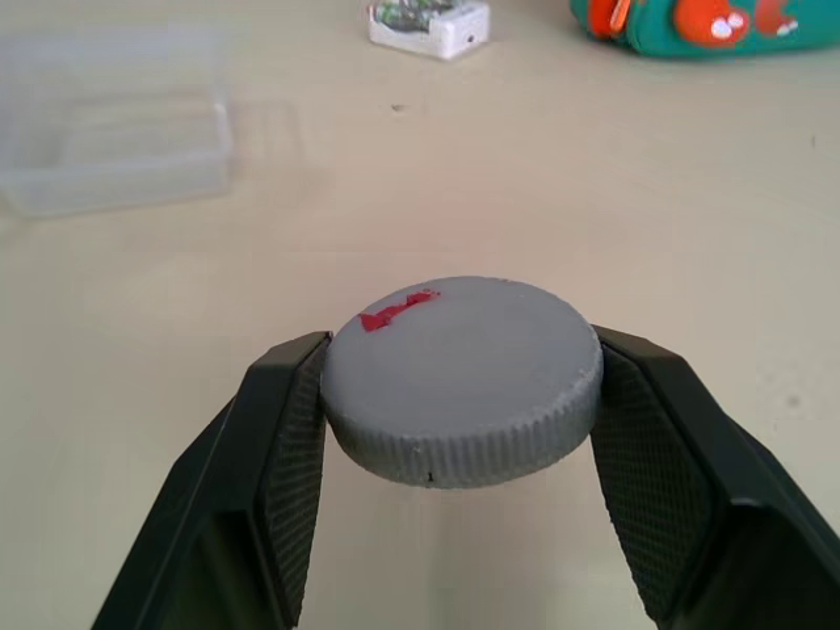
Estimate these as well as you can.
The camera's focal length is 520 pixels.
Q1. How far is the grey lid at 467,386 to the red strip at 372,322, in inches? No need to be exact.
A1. Estimated: 1 in.

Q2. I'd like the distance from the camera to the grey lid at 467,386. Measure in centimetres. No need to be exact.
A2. Close to 8 cm.

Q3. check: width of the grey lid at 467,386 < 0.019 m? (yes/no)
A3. No.

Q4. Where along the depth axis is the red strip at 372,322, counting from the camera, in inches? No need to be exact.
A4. That's 4 in.

